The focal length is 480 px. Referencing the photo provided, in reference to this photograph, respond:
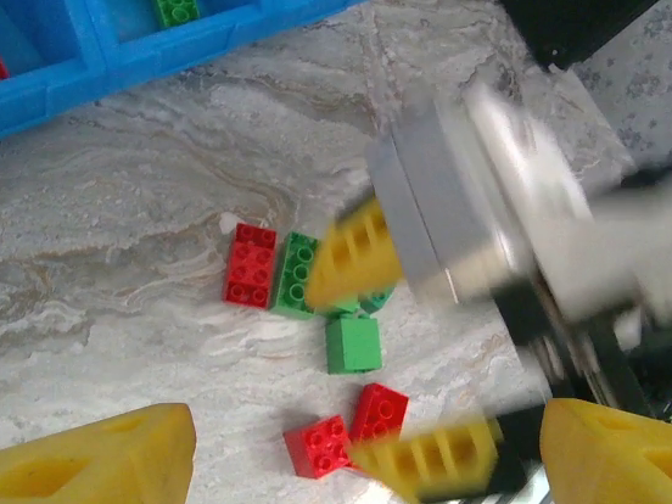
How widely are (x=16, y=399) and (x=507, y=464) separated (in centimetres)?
29.0

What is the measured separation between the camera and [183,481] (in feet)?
0.30

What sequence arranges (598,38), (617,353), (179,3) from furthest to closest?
(598,38) → (179,3) → (617,353)

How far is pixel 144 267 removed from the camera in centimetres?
35.0

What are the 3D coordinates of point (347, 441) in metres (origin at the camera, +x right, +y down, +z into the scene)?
(0.008, 0.130, 0.328)

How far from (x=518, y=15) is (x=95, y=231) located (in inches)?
23.98

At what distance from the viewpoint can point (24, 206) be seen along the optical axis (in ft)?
1.09

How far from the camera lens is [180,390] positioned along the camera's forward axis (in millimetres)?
331

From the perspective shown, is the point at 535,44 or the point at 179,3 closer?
the point at 179,3

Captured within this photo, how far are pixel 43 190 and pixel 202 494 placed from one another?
0.770 ft

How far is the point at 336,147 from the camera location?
45.7 centimetres

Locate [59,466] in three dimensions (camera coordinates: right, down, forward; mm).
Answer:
(-41, 32, 73)

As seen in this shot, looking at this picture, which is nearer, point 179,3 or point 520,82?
point 179,3

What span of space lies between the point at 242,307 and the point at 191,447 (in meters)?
0.28

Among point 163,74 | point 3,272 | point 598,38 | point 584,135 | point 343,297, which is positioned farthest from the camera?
point 584,135

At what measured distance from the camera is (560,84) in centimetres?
65.9

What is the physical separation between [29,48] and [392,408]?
1.260 ft

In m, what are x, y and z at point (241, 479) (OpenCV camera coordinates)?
(-0.064, 0.154, 0.327)

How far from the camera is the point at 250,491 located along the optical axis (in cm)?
32.6

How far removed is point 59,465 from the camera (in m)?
0.07

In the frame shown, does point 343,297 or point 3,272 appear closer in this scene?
point 343,297

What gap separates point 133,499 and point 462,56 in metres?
0.62

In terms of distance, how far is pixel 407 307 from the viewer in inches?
16.81
